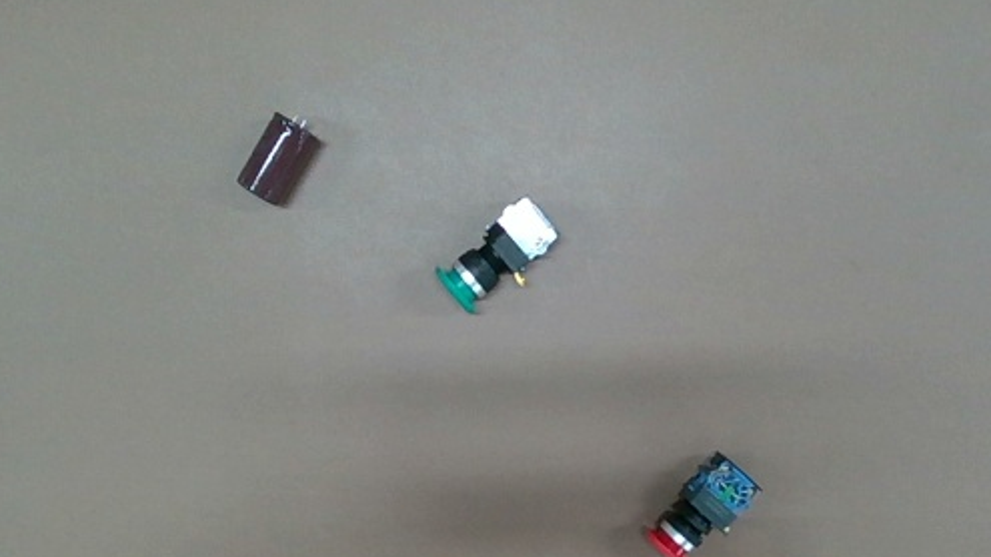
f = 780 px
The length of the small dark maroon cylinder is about 52 millimetres.
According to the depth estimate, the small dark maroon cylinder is 482 millimetres from the camera.
